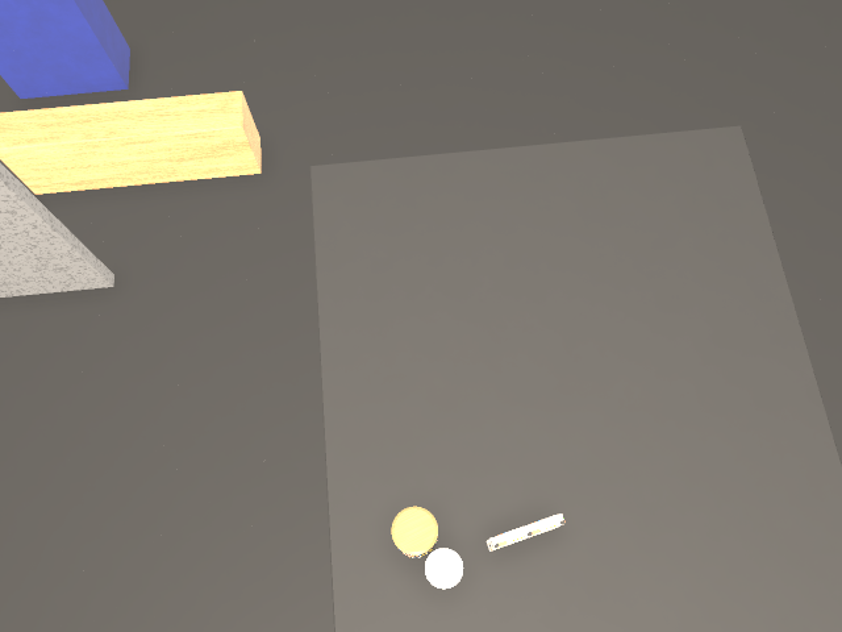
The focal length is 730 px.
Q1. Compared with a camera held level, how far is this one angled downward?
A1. 70°

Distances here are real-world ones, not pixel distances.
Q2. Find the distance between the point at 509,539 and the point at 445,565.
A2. 11.4 centimetres

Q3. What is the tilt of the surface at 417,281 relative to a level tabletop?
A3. 0°

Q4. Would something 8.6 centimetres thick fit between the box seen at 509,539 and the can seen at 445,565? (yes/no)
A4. No

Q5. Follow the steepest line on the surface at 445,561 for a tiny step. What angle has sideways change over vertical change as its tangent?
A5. 90°

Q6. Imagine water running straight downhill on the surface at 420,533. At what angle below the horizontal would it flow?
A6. 0°

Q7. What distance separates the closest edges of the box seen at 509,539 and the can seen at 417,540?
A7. 7.6 centimetres

